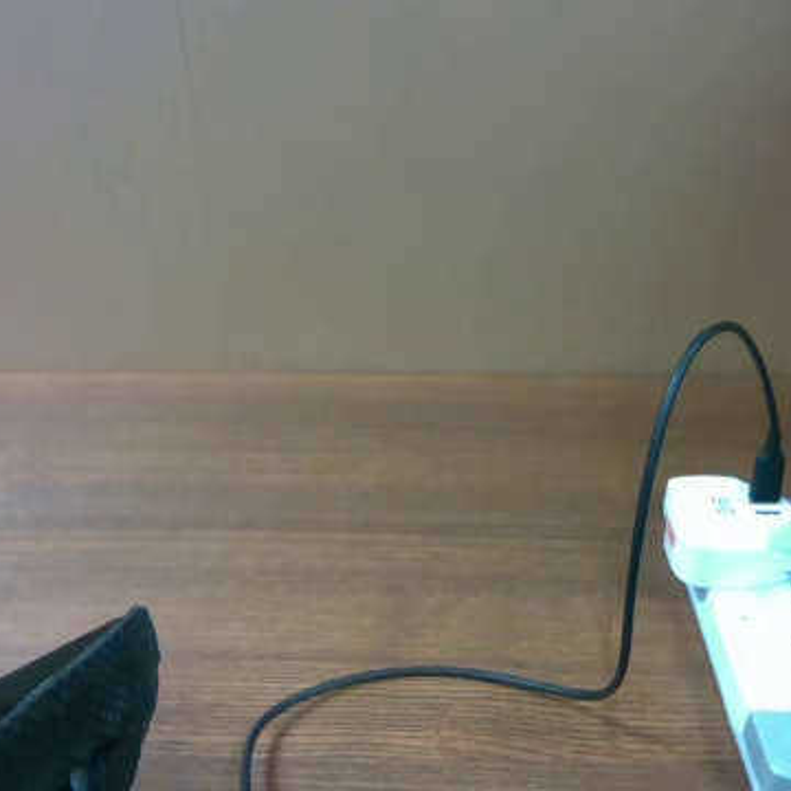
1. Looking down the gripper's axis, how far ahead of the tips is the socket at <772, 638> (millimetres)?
Roughly 174 millimeters
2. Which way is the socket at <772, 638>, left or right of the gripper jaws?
Right
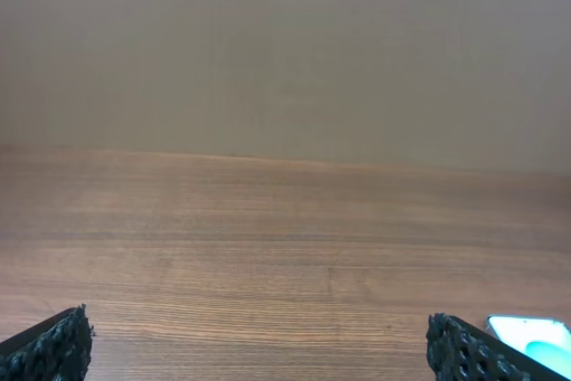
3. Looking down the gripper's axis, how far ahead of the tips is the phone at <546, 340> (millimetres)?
Roughly 154 millimeters
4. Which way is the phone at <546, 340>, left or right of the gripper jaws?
Right
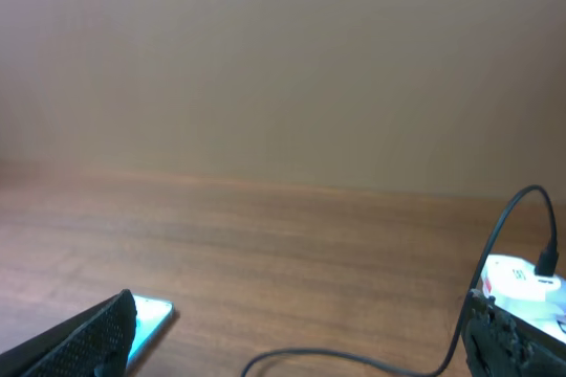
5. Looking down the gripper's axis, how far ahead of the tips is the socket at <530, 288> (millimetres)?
Roughly 173 millimeters
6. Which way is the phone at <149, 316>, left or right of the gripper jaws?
Left
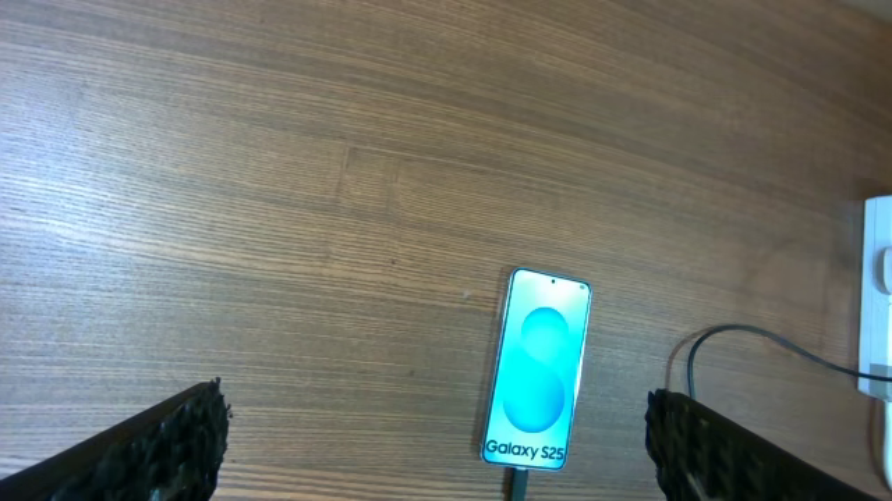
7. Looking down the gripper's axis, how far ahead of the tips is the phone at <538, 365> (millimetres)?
Roughly 200 millimeters
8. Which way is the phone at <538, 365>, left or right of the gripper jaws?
Right
